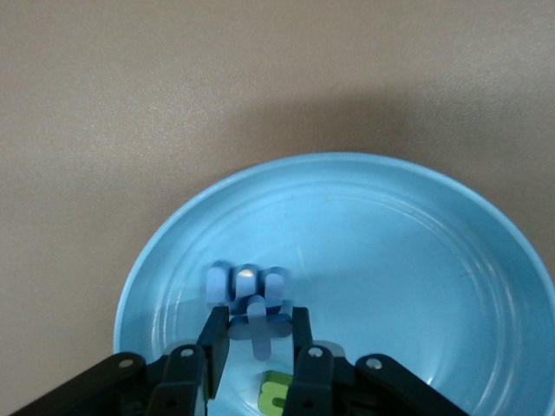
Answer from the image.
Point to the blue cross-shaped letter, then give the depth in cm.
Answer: (x=257, y=325), 15 cm
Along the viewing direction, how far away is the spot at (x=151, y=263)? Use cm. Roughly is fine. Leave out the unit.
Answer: 15
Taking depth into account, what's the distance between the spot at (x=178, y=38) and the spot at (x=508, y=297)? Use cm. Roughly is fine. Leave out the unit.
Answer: 19
